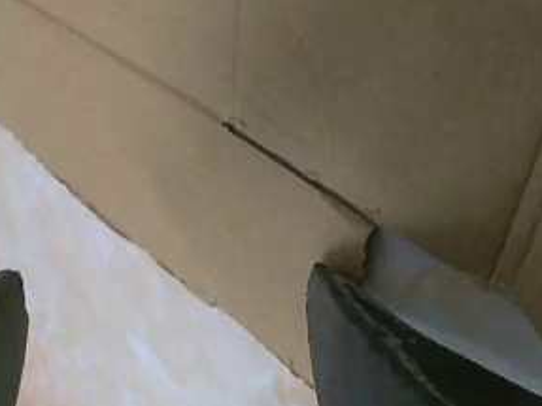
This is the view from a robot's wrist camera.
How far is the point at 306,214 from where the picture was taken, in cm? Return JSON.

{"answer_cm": 15.1}

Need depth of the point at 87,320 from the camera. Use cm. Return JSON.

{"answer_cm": 27.3}

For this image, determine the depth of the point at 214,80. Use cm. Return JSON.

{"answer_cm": 15.3}

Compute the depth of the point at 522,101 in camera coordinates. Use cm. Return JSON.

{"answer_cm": 10.5}

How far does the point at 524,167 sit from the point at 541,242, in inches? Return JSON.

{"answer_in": 0.5}

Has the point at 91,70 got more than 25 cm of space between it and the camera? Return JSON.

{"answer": false}

